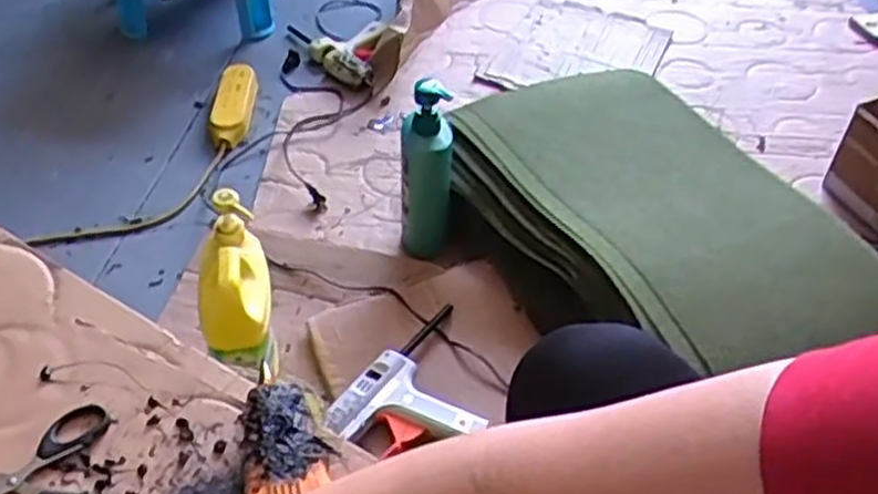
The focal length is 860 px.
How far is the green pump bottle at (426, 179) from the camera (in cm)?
112.1
